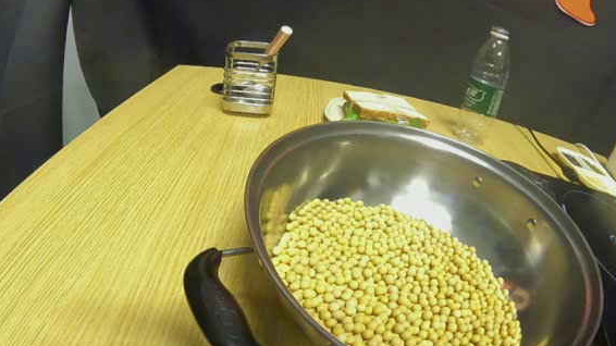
Verify: the pot near (419, 270) has smaller depth from the camera than point (42, 51).
Yes
Would point (367, 112) be farther from the viewpoint than point (183, 234)?
Yes
Judging from the image, how far is point (251, 102) from the pot near (419, 270) (centimeters)?
Around 33.7 cm
What's the depth to point (251, 102) (centimeters)?
Around 47.1 cm
I'd like the distance from the camera to point (268, 72). (in centimeters)
Around 46.4 cm
